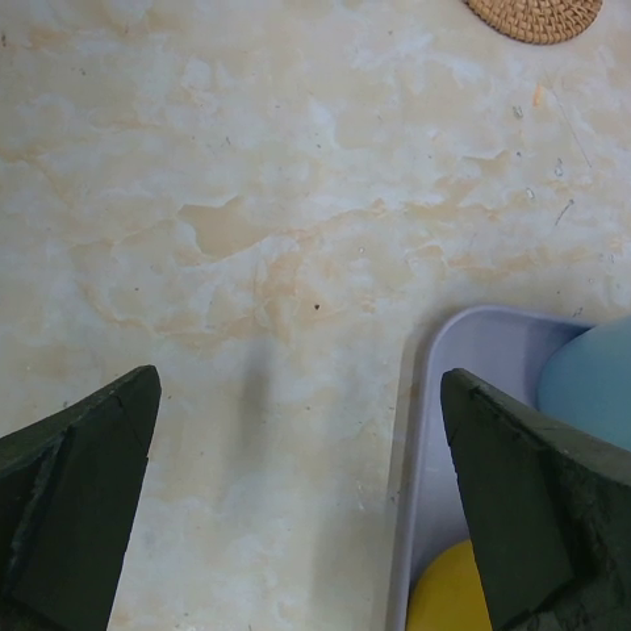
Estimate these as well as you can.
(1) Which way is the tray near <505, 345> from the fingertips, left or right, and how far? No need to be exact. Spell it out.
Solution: one hundred two millimetres right
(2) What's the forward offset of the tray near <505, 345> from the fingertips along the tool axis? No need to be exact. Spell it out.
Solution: seventy-four millimetres
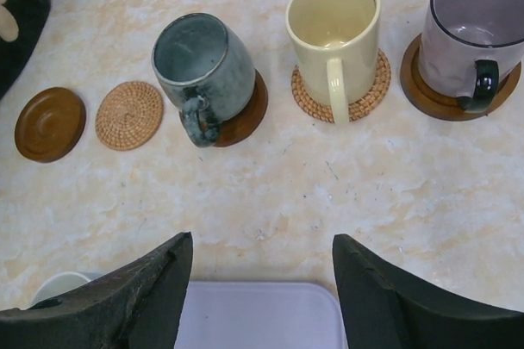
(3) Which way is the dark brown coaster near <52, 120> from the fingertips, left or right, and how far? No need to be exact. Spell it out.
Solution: two hundred ninety-seven millimetres left
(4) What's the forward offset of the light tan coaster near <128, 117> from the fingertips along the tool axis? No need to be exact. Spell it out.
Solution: two hundred seventy-two millimetres
